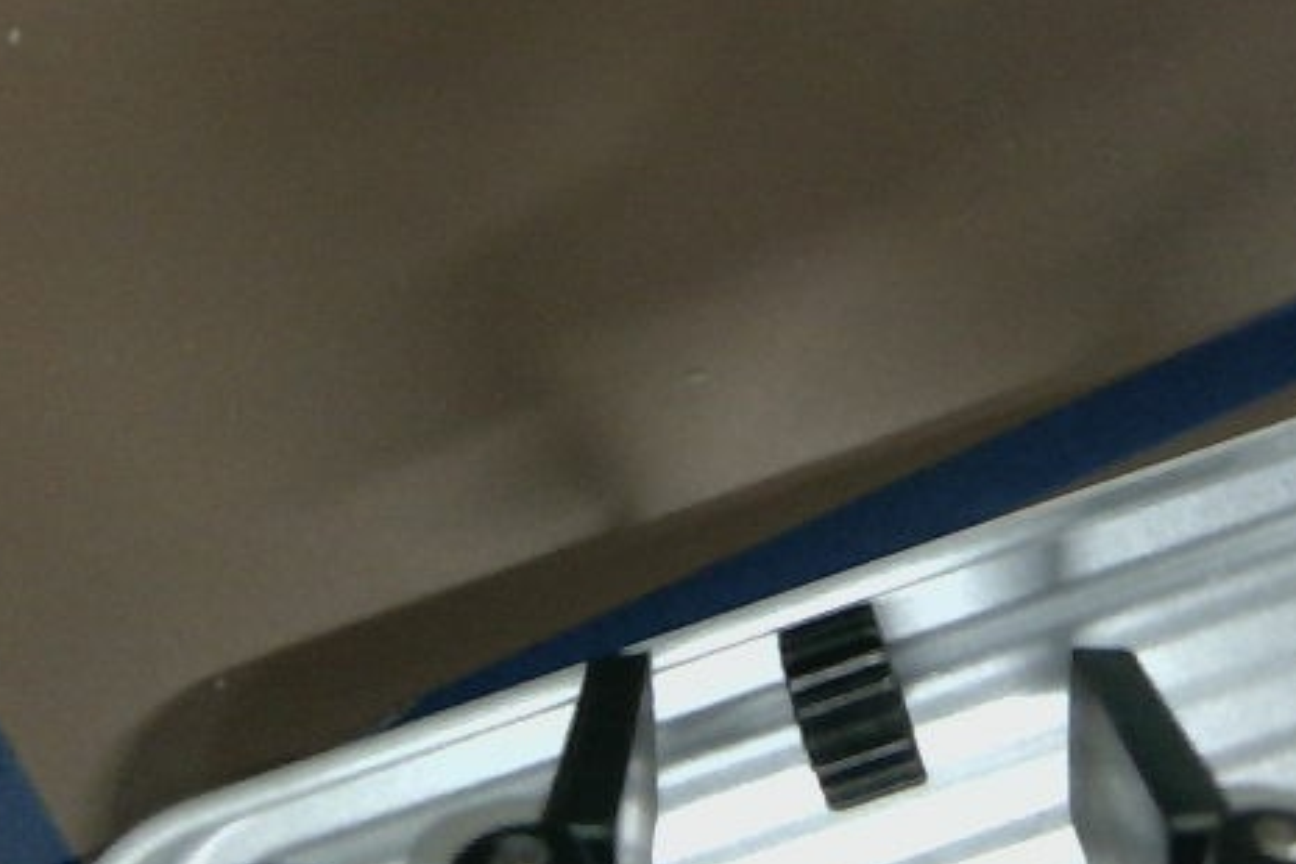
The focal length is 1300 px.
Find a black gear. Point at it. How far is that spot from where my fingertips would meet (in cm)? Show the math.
Where the fingertips would meet: pixel (859, 726), depth ~ 16.0 cm
Black gear: pixel (851, 742), depth ~ 15.0 cm
Forward = object depth - fingertip depth = 15.0 - 16.0 = -1.0 cm
Right of the fingertips ~ -0.2 cm
Down from the fingertips ~ -0.2 cm
Total distance = sqrt(forward**2 + right**2 + down**2) = sqrt((-1.0)**2 + (-0.2)**2 + (-0.2)**2) = 1.0 cm
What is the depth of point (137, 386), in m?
0.163
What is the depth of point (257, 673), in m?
0.167
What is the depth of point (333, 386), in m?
0.163
